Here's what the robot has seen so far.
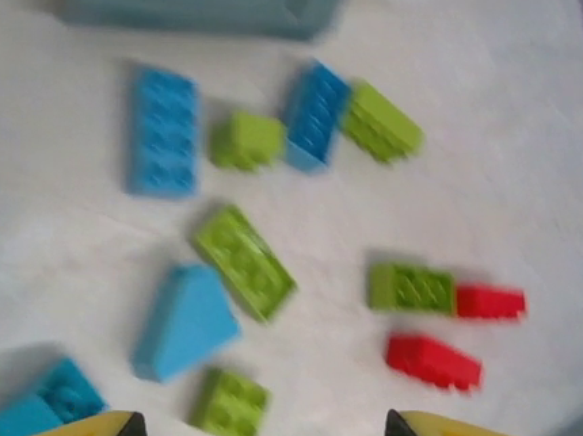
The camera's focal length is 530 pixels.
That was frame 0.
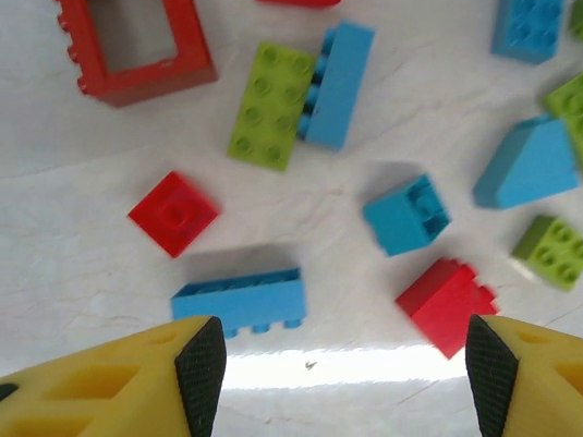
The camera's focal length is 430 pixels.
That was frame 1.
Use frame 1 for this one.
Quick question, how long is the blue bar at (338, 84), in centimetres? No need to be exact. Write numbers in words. six centimetres
